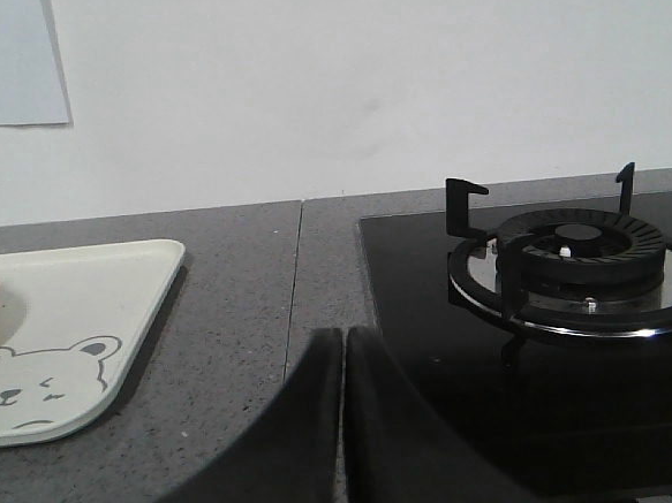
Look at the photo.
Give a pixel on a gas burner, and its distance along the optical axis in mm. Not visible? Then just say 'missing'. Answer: (578, 251), 407 mm
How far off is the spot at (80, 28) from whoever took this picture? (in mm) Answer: 599 mm
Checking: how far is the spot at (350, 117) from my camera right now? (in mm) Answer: 645 mm
